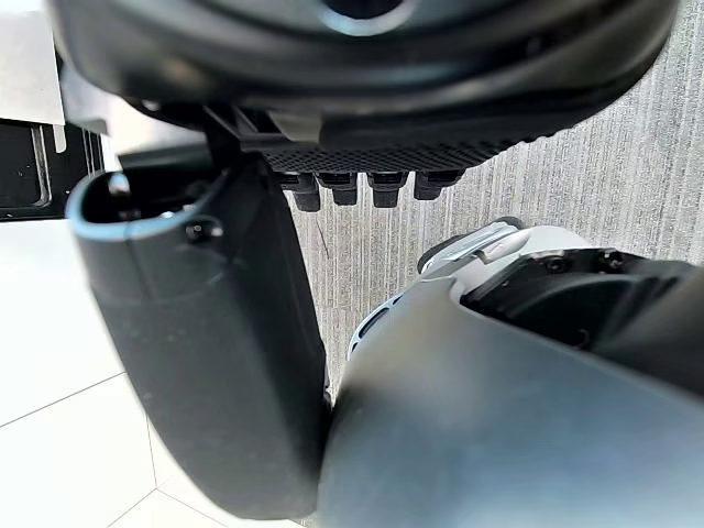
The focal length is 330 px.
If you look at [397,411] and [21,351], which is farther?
[21,351]

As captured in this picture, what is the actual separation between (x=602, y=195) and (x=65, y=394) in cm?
114.7

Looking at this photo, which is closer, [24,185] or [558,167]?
[24,185]

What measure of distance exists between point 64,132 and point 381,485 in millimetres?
624

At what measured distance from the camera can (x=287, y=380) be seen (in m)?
0.06

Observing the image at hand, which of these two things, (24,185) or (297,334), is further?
(24,185)

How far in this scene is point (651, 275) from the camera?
0.07m

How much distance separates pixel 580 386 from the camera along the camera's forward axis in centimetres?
5.0

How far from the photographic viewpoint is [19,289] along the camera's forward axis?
64.2 cm

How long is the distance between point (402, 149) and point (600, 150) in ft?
2.08

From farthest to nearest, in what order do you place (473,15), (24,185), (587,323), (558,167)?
1. (558,167)
2. (24,185)
3. (587,323)
4. (473,15)

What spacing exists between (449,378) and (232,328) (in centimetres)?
4.2

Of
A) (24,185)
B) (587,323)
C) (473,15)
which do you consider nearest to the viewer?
(473,15)

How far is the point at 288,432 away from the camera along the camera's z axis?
0.208ft

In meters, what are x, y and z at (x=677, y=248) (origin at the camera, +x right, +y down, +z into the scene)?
(0.500, -0.033, 0.518)

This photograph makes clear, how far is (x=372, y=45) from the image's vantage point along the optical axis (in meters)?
0.04

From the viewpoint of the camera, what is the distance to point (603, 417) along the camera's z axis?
45 mm

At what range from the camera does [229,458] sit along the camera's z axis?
0.202 ft

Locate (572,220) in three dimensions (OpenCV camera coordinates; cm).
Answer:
(37.2, -8.4, 58.1)

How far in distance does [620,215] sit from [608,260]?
23.09 inches

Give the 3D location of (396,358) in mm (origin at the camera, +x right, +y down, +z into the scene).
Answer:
(11, 26, 95)

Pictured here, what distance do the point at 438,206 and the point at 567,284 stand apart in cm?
63.6

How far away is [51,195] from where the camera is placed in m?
0.46
